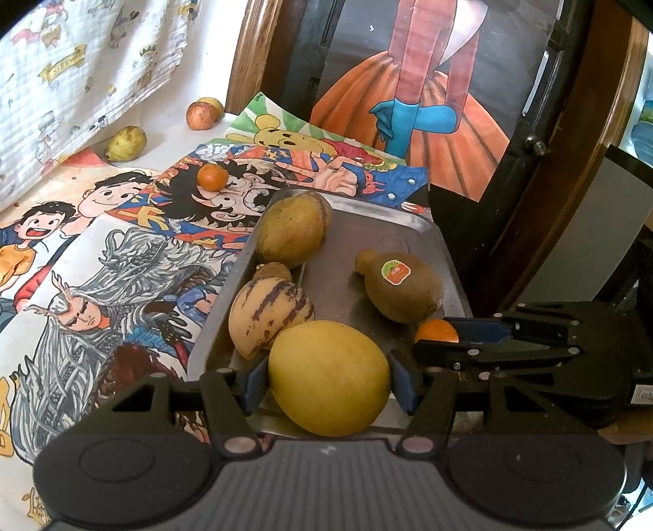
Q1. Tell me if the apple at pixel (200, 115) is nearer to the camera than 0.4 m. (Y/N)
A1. N

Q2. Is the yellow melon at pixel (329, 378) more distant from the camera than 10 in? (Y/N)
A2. N

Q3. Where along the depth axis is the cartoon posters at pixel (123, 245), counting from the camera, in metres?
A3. 0.22

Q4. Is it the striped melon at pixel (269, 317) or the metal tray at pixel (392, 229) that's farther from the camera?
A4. metal tray

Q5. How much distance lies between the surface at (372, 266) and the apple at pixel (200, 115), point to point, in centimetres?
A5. 48

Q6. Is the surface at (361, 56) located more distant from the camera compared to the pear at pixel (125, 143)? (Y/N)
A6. Y

